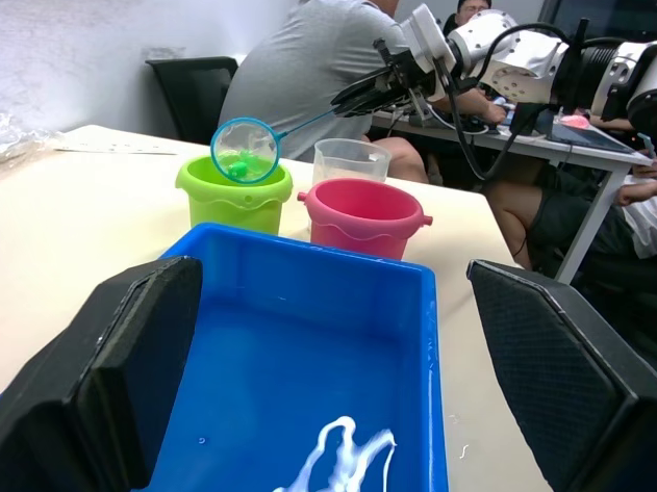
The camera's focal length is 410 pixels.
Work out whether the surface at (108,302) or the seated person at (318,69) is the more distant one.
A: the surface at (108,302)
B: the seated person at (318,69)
B
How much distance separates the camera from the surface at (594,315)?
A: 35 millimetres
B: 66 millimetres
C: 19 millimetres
B
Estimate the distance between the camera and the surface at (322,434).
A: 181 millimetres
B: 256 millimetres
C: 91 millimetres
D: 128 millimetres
B
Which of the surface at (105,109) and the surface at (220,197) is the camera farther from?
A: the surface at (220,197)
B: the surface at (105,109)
B
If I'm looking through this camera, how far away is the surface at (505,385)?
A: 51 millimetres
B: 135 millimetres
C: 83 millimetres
C
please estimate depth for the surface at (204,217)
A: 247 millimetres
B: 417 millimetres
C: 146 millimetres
B
